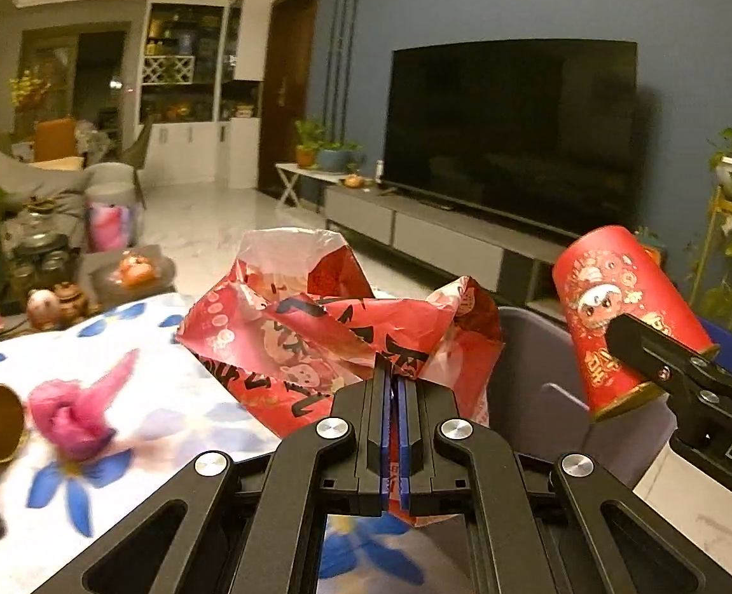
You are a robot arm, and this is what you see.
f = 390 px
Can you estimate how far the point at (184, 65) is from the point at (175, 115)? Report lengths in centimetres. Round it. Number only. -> 66
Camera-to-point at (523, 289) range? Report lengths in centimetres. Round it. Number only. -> 139
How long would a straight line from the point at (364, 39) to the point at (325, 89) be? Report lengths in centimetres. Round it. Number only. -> 63
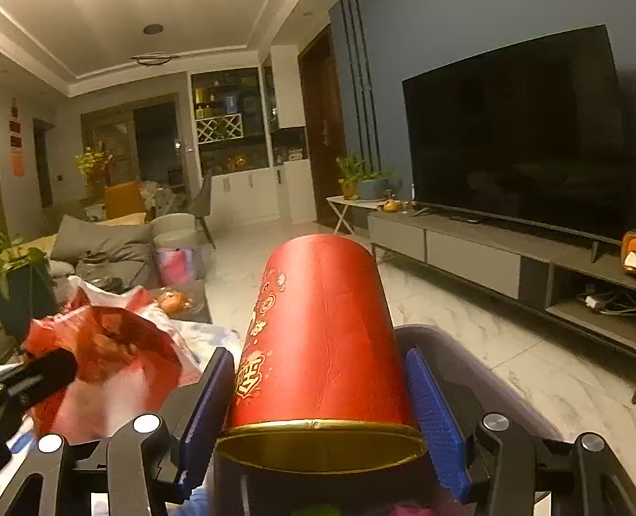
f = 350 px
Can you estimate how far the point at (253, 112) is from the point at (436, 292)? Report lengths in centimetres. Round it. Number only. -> 407
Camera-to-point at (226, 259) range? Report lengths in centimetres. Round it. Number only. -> 333
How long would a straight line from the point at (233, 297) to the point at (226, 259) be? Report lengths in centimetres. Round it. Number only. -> 109
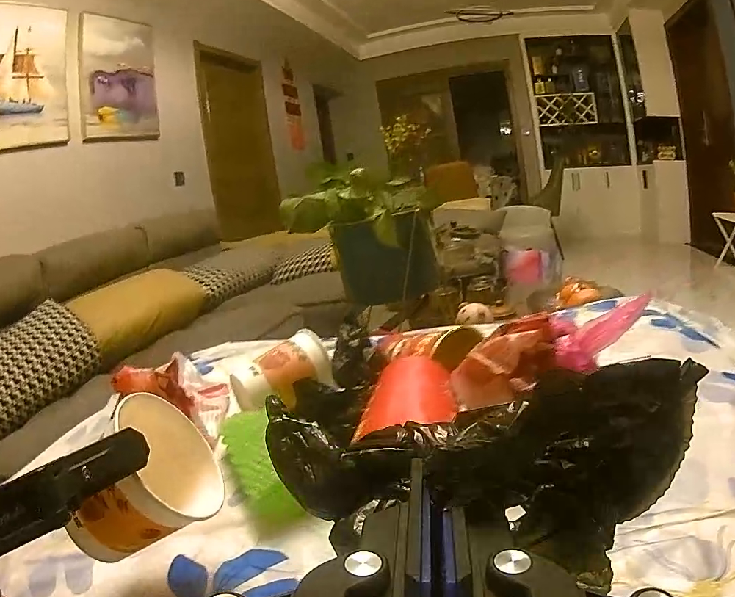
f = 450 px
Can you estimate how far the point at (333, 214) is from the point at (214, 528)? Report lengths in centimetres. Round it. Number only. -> 57
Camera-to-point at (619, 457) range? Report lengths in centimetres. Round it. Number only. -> 9
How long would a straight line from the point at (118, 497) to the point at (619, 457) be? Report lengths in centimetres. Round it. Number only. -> 20
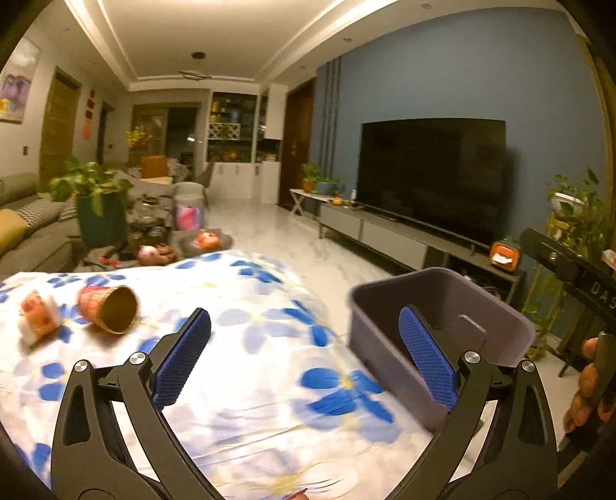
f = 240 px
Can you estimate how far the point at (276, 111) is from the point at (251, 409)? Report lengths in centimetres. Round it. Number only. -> 477
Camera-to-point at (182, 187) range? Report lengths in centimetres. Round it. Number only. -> 215
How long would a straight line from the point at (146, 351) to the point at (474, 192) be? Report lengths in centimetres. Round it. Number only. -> 170
